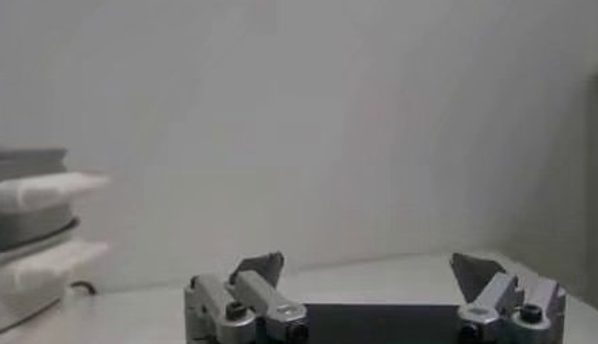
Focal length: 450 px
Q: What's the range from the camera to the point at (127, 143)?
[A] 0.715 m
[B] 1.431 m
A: A
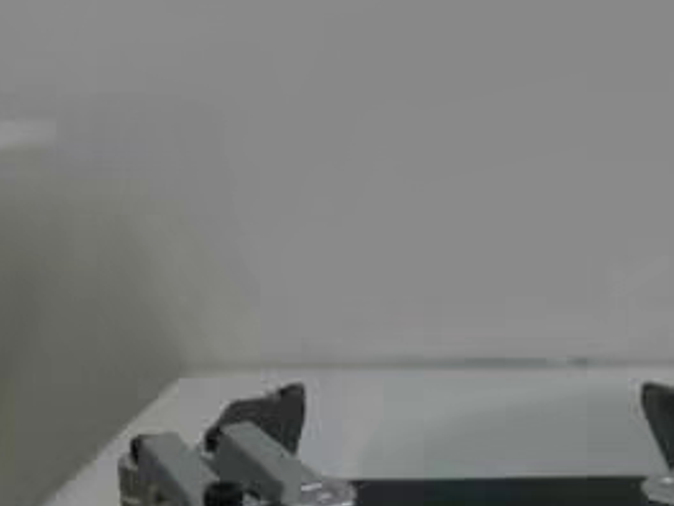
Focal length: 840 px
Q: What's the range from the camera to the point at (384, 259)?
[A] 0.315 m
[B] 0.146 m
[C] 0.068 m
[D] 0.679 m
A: D
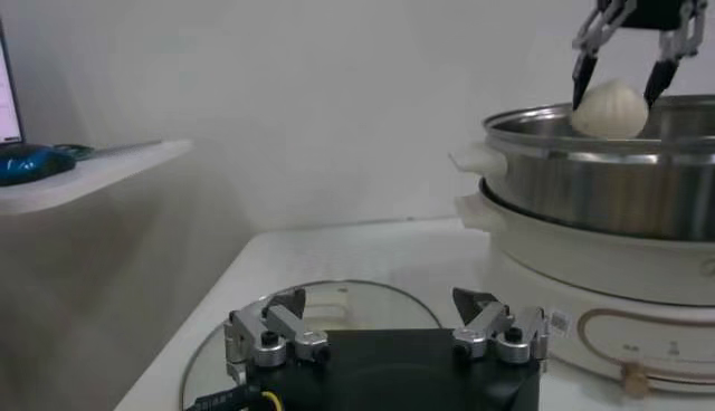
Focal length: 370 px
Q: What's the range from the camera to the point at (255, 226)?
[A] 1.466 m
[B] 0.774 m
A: B
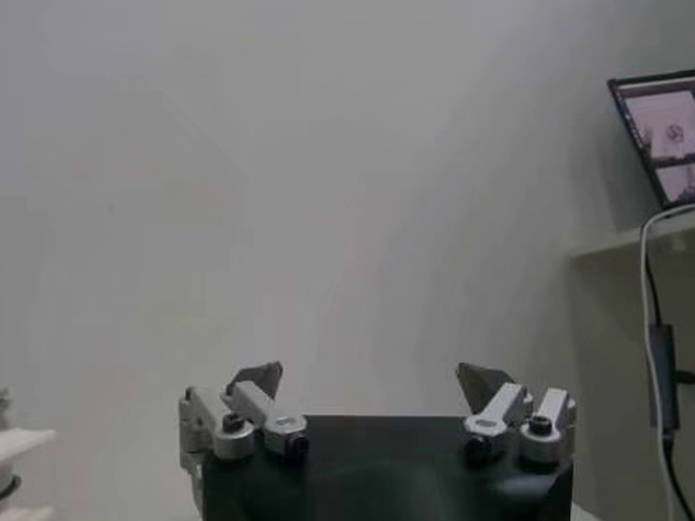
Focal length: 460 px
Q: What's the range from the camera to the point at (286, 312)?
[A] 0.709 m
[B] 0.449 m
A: A
